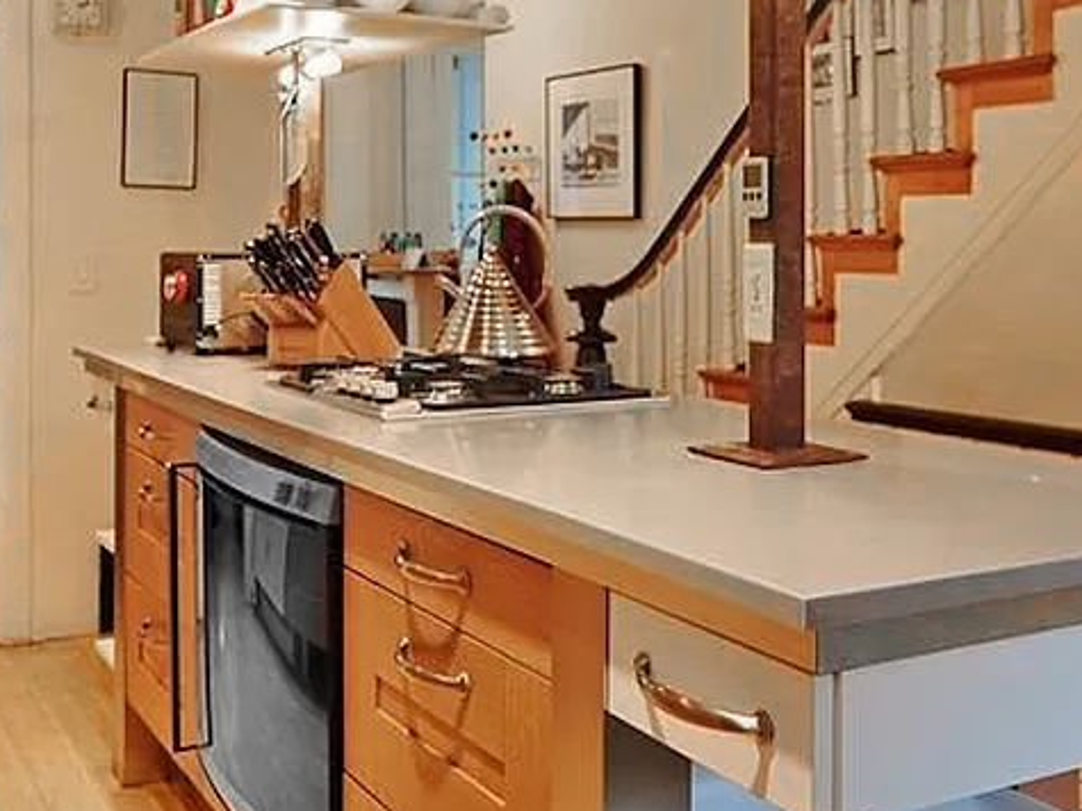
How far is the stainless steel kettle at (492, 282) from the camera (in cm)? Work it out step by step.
Endpoints: (499, 202), (499, 361)
Actual span ≈ 30.1 cm
Span in the image = 361 - 202 = 159 px
Focal length ≈ 1400 px
Depth = focal length · actual span / span in the image = 1400 · 30.1 / 159 = 265.0 cm
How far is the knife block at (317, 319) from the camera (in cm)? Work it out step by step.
Endpoints: (266, 355), (382, 311)
Actual span ≈ 26.5 cm
Span in the image = √((382 - 266)² + (355 - 311)²) = 124 px
Depth = focal length · actual span / span in the image = 1400 · 26.5 / 124 = 299.2 cm
